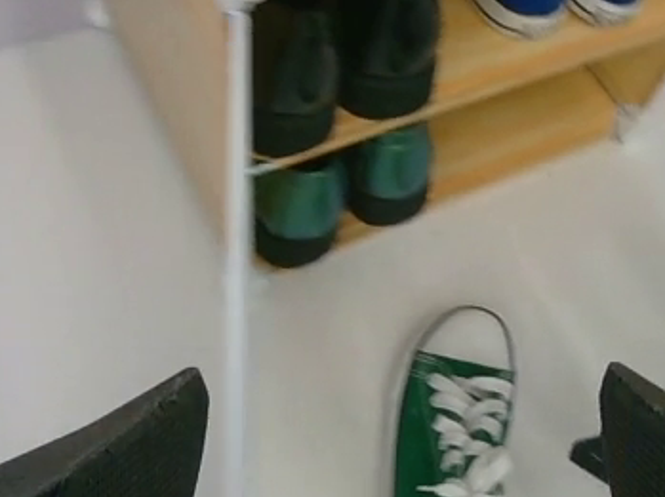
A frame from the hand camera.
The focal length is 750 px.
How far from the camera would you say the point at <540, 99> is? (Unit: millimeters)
711
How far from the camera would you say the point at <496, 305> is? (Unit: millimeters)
618
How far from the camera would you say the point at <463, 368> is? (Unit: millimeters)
542
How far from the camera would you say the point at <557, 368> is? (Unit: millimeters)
594
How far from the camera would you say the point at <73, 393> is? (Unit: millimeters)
555
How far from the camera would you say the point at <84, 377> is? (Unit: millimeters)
561
